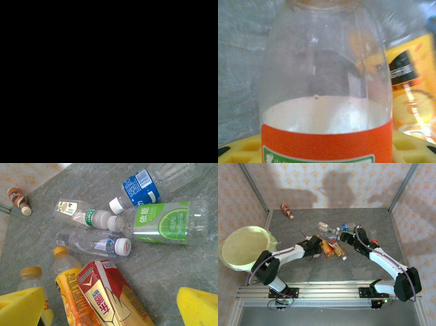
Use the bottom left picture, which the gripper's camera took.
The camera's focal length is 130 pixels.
Q: How far is the red-and-gold bottle at (109,298) from where the picture was taken in cm? Tell me briefly.
A: It's roughly 19.2 cm from the lens.
Q: So how far away from us is the point at (156,185) in this picture in cm? Tell me briefly.
A: Approximately 21.8 cm.
Q: Estimate the true distance between the red-and-gold bottle at (109,298) and the point at (150,236). Use cm. Tell me briefly.
A: About 11.2 cm apart.
Q: How much further from the lens than the point at (30,295) is the point at (150,236) in cm? Tell me briefly.
A: It's 12.8 cm deeper.
Q: Range to the point at (107,266) in cm? Tell me briefly.
A: That's 23.7 cm.
Q: Can you tell how far the point at (119,186) is from the camera in cm? Tell me briefly.
A: That's 32.8 cm.
